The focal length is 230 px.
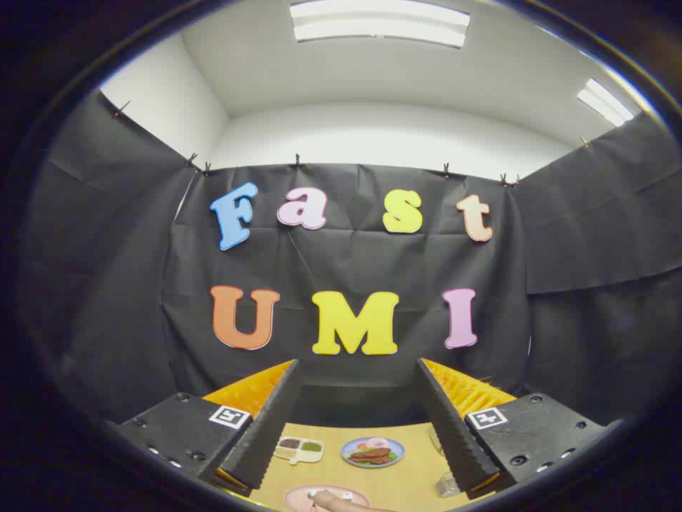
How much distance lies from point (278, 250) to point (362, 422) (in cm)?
94.6

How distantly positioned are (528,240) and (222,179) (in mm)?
1743

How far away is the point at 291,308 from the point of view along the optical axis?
908 millimetres

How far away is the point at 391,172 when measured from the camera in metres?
1.19

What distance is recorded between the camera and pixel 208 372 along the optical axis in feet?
2.54

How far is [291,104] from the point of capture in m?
2.18

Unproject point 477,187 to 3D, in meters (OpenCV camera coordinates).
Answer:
(0.773, -0.466, 1.101)

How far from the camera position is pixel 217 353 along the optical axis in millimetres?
814

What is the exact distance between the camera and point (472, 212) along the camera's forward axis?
104.0 cm

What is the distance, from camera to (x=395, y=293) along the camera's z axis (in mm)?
924

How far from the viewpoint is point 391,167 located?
3.961 feet

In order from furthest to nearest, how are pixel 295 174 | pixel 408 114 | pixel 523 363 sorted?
pixel 408 114 → pixel 295 174 → pixel 523 363

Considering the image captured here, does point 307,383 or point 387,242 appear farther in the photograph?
point 387,242

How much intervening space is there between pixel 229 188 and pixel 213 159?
4.971 ft

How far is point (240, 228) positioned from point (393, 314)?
837mm

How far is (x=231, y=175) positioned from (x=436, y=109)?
2.41m

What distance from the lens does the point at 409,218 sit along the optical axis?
1.05 meters

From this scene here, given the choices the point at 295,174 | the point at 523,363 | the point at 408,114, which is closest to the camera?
the point at 523,363

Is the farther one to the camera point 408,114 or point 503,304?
point 408,114

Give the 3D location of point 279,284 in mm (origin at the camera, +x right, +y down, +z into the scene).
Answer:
(-262, 134, 944)

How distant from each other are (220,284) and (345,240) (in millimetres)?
617

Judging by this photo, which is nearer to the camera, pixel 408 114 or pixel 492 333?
pixel 492 333

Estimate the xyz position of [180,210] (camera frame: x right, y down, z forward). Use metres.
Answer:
(-0.892, -0.284, 0.999)
